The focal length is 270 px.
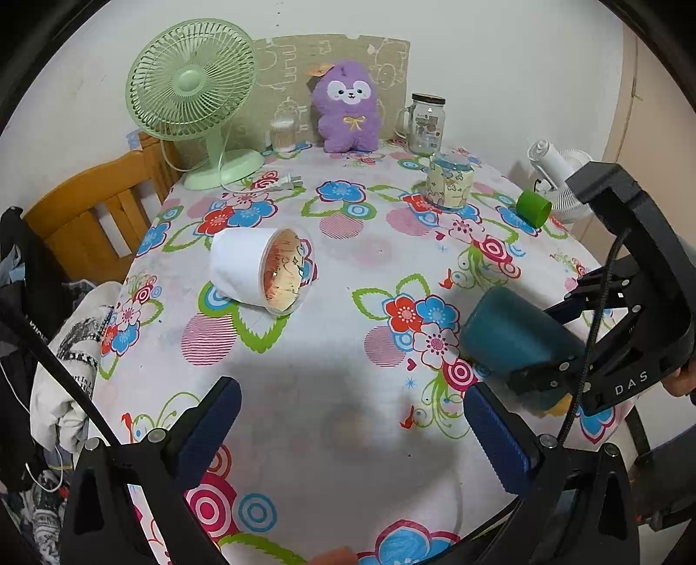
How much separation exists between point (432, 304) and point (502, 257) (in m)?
0.137

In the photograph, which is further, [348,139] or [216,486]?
[348,139]

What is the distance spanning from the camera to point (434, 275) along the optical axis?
268 millimetres

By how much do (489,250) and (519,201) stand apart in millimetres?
148

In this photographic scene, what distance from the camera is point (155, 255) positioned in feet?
0.964

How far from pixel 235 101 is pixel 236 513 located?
512 millimetres

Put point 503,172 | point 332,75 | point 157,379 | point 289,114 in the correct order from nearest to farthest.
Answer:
point 157,379, point 332,75, point 289,114, point 503,172

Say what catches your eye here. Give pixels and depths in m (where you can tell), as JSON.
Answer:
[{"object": "wooden chair", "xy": [99, 208]}, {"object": "patterned cup", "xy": [448, 182], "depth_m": 0.323}, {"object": "green fan", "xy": [195, 95]}, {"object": "white-sleeved clear cup", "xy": [256, 269]}, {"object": "small green cup", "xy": [534, 207], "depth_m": 0.327}]

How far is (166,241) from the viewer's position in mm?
314

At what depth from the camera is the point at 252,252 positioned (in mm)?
190

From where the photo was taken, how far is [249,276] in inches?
7.50

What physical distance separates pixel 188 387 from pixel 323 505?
0.140 meters

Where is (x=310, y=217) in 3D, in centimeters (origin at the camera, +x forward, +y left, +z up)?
(33.4, 5.3, 11.3)

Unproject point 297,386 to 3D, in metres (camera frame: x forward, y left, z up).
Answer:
(0.192, 0.040, -0.062)

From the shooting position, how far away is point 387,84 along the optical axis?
0.481 m

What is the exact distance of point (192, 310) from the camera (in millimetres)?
235

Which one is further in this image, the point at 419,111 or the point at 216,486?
the point at 419,111

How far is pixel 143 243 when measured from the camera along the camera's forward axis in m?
0.316
